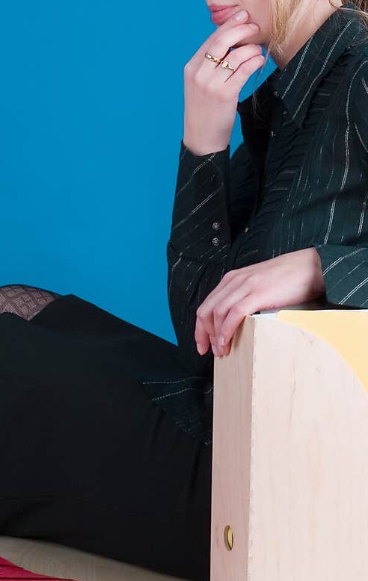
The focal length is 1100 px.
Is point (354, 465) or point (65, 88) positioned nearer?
point (354, 465)

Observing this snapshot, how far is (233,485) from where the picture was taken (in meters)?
1.12

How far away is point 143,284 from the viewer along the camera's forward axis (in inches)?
99.1

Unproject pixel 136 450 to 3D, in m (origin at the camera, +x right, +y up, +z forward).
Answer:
(-0.06, -0.19, 1.32)

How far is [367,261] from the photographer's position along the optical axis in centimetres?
117

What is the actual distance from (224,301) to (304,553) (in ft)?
0.87

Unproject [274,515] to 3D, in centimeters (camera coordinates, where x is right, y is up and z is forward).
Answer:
(9, -22, 109)

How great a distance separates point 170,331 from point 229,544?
1.44 meters

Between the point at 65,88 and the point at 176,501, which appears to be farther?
the point at 65,88

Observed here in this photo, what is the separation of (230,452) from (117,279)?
139 centimetres

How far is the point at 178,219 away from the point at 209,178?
69mm

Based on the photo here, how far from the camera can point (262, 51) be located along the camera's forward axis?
141 centimetres

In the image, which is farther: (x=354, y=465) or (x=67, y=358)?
(x=67, y=358)

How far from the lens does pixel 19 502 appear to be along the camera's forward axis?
143 cm

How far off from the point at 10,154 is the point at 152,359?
1.07m

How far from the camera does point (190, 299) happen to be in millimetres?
1400

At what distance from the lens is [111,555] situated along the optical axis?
1403mm

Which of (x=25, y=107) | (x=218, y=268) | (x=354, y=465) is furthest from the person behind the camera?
(x=25, y=107)

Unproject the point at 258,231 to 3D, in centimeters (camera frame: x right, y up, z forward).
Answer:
(9, 7, 137)

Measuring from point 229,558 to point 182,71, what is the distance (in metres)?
1.54

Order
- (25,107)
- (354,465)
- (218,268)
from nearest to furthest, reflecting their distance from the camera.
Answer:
(354,465) < (218,268) < (25,107)

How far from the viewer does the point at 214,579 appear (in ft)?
3.89

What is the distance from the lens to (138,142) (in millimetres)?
2462
